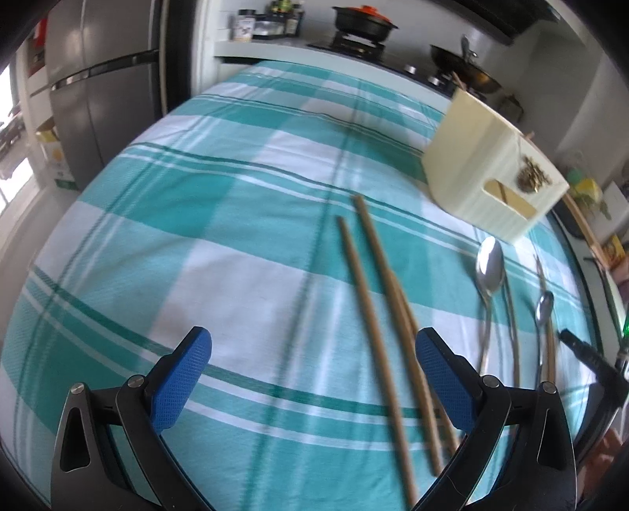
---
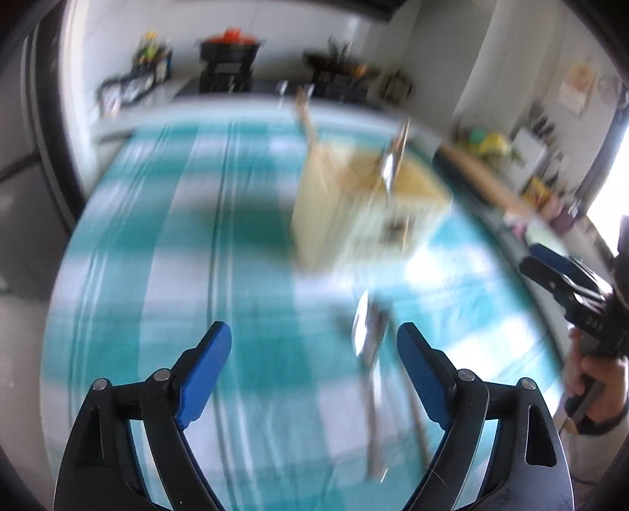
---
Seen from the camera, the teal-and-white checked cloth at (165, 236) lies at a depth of 282 millimetres.
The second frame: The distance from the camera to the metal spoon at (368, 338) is 252 millimetres.
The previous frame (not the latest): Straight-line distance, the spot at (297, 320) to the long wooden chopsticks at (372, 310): 48 millimetres.
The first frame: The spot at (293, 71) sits 447 millimetres from the camera.
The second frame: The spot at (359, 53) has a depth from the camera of 855 millimetres.
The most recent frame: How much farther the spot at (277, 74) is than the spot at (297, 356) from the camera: 646 millimetres.
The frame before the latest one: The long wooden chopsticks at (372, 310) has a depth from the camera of 150 millimetres.
